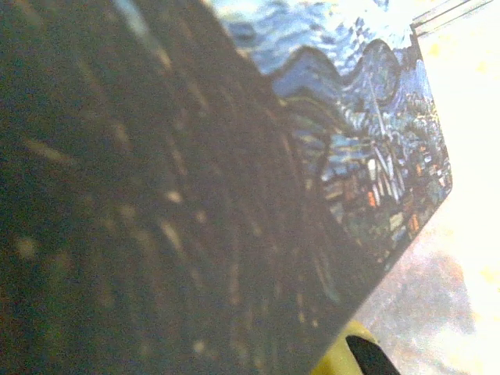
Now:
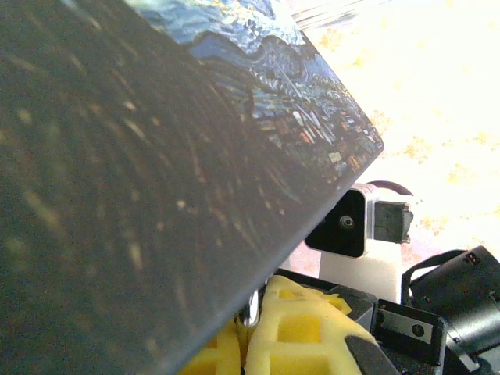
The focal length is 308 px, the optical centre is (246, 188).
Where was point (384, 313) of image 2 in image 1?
out of view
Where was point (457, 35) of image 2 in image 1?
out of view
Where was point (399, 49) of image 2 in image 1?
out of view
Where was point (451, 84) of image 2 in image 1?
out of view
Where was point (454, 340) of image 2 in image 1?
out of view
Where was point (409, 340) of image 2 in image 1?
out of view
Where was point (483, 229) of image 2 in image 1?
out of view
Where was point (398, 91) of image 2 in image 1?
out of view
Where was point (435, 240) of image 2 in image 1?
out of view
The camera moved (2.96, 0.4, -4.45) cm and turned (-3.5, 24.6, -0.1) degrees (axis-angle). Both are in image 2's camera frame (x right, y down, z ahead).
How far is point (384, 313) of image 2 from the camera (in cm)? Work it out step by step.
In image 1: out of view, so can't triangulate
Estimated depth: about 16.8 cm
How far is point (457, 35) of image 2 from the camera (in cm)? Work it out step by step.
In image 1: out of view, so can't triangulate
Estimated depth: about 60.8 cm
